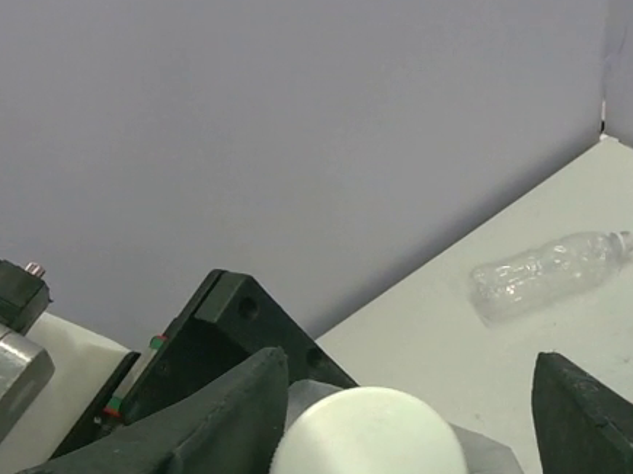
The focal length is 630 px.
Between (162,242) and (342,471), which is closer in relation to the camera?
(342,471)

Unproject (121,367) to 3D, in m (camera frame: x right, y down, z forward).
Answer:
(-0.063, 0.043, 0.218)

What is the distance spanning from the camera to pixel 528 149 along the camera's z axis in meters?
0.870

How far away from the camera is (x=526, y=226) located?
85.4cm

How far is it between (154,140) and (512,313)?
1.503 feet

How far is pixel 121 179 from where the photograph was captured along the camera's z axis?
603mm

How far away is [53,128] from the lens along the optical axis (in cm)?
55.2

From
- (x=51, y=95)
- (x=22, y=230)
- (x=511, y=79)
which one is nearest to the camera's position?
(x=51, y=95)

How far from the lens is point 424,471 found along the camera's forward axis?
11.7 cm

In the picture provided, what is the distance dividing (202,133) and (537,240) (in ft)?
1.532

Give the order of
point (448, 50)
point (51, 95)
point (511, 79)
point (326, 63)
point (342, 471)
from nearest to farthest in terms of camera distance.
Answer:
point (342, 471)
point (51, 95)
point (326, 63)
point (448, 50)
point (511, 79)

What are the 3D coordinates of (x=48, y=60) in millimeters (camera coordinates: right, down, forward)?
(-199, -133, 525)

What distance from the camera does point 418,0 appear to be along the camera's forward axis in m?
0.659

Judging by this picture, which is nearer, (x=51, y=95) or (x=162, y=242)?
(x=51, y=95)

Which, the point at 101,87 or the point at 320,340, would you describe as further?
the point at 320,340

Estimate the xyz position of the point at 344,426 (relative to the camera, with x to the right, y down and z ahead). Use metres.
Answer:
(0.006, 0.038, 0.124)

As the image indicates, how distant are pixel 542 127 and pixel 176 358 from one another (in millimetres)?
762

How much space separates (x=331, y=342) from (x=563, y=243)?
1.074ft

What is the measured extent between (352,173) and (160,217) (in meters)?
0.216

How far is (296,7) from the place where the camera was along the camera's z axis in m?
0.598

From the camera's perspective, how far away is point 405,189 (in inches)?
30.99

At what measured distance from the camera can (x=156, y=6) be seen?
541 millimetres

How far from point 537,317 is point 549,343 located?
42mm
